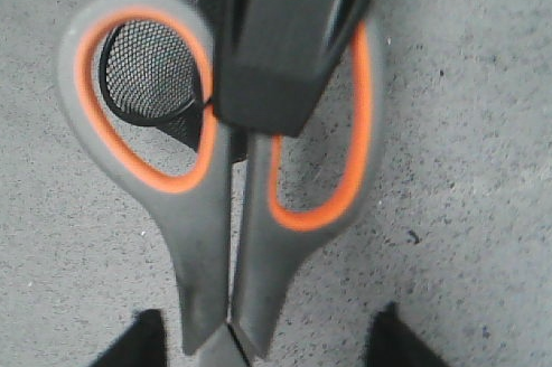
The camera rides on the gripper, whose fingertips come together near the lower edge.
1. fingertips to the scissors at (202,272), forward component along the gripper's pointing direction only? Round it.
About 2 centimetres.
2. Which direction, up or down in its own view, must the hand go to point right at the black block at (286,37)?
Up.
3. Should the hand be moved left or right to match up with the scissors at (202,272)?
Left.
